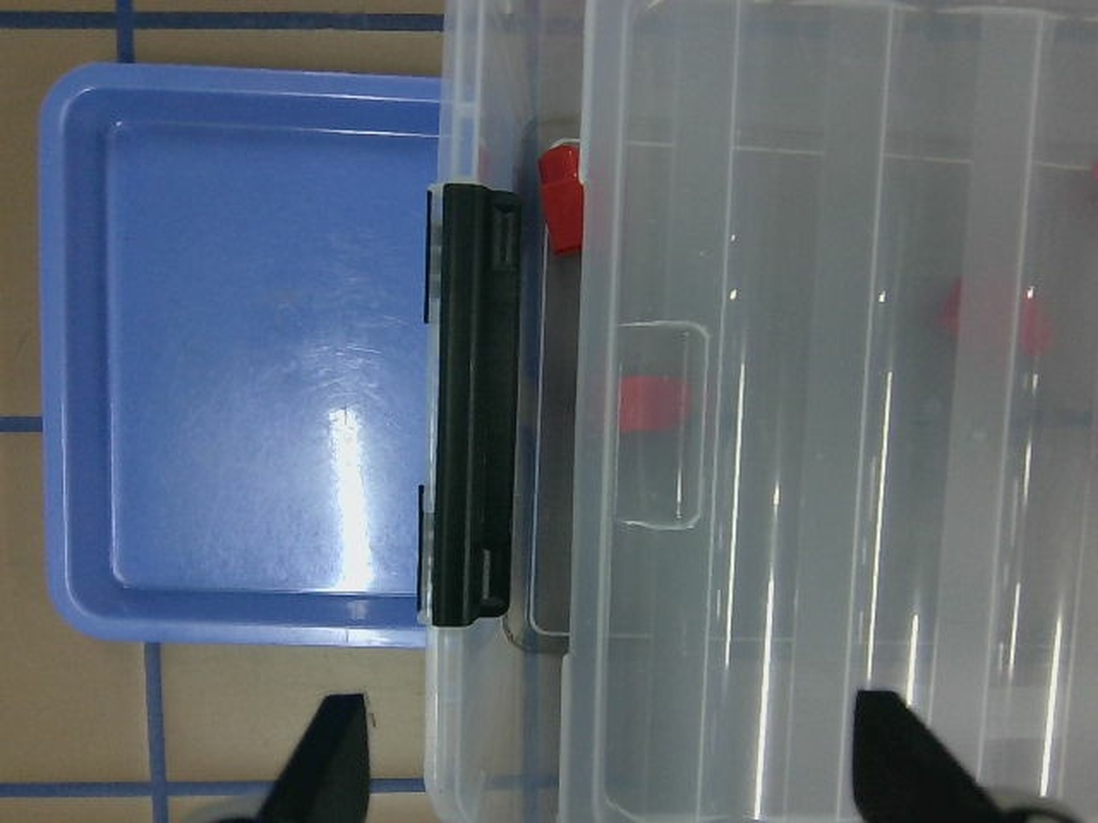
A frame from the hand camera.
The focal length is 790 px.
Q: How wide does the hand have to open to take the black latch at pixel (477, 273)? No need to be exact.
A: 32 mm
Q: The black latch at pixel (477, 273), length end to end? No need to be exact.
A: 175 mm
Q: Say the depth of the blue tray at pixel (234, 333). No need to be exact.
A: 483 mm
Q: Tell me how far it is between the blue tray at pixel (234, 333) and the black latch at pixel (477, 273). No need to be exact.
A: 235 mm
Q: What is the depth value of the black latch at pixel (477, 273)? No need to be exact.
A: 316 mm
